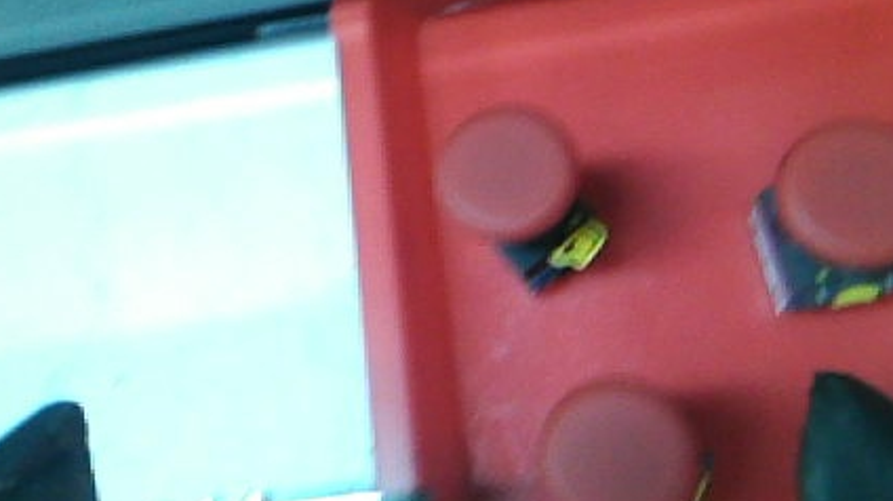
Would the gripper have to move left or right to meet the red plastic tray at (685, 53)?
right
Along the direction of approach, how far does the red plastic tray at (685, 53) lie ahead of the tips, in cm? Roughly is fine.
24
